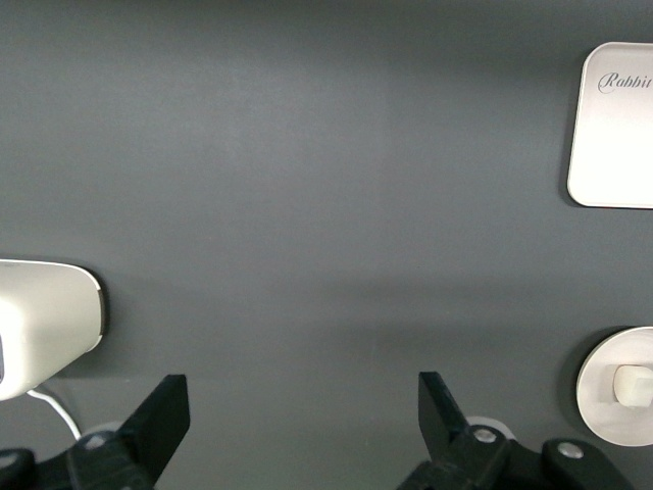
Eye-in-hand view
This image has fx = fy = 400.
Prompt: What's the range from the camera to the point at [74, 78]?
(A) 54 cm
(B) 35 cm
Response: A

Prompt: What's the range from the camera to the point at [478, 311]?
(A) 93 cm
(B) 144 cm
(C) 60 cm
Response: C

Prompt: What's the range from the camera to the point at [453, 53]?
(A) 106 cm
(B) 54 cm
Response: B

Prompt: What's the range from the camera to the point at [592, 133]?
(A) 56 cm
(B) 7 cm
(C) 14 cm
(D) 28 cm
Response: A

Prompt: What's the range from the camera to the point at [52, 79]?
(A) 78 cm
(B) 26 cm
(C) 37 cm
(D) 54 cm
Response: D

